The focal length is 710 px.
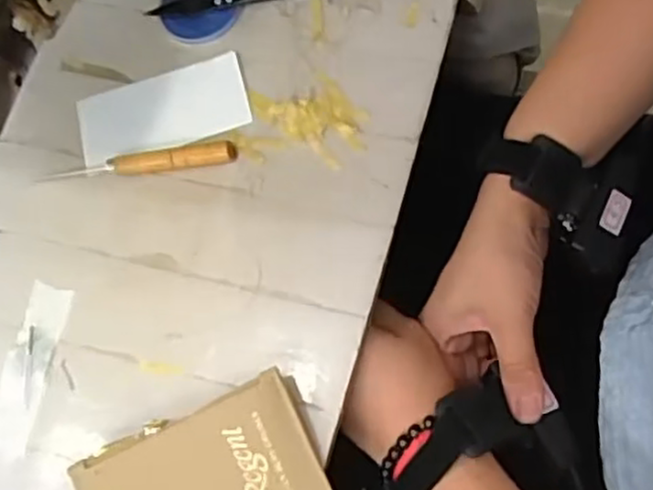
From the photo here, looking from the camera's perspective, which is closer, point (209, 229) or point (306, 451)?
point (306, 451)

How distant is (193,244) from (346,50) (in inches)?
5.71

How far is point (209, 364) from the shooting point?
392 millimetres

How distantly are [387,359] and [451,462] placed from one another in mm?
68

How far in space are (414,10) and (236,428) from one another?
10.20 inches

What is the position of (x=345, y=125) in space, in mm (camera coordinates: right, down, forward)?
(13, -70, 416)

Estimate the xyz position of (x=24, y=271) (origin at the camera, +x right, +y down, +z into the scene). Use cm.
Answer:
(-16.1, 1.4, 43.2)

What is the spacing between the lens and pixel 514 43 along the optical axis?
589 millimetres

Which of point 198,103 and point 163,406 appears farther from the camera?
point 198,103

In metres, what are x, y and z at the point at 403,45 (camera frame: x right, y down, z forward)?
(0.047, -0.121, 0.426)

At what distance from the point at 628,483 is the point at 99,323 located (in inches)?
11.86

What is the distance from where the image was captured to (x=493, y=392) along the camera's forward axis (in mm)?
392

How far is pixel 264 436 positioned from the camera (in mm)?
356

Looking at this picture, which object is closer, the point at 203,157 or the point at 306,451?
the point at 306,451

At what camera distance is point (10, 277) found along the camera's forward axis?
0.432m

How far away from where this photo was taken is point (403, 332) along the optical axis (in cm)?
40.3

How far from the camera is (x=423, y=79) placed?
414 mm

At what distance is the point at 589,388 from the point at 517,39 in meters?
0.313

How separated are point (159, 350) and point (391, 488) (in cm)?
14.2

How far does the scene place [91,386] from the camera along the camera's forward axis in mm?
401

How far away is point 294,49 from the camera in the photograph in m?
0.436
